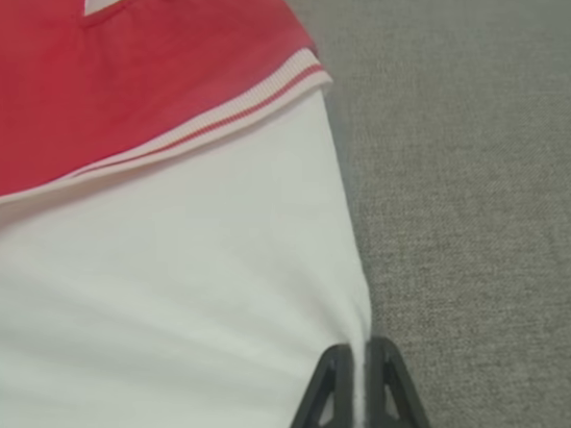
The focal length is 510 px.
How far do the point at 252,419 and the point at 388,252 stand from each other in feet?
0.191

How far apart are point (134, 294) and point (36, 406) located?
0.034 meters

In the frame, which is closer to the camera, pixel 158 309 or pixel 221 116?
pixel 158 309

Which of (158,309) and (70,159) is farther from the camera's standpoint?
(70,159)

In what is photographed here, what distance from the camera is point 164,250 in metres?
0.139

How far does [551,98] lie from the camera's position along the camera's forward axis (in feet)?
0.559

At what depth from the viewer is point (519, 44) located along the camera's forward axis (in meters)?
0.195

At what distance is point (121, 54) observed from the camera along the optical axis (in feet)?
0.654

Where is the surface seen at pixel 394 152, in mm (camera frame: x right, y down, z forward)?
(34, -19, 163)

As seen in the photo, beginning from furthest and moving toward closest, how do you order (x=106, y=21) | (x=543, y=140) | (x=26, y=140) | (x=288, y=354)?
1. (x=106, y=21)
2. (x=26, y=140)
3. (x=543, y=140)
4. (x=288, y=354)

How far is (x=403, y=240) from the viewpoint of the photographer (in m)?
0.140

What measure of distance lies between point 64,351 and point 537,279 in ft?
0.387

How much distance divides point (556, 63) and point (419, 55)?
0.049 metres

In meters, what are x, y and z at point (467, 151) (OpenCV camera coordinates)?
(0.056, -0.019, 0.159)

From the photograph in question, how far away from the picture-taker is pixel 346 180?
158 millimetres

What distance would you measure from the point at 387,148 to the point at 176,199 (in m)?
0.066

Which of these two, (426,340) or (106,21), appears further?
(106,21)

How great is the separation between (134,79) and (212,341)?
0.107 metres

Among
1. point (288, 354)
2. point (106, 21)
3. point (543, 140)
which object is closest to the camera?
point (288, 354)

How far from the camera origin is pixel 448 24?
0.211m

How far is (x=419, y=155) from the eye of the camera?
161mm

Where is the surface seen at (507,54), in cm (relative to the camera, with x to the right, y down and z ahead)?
(8.1, -5.8, 19.1)

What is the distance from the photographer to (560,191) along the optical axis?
143mm
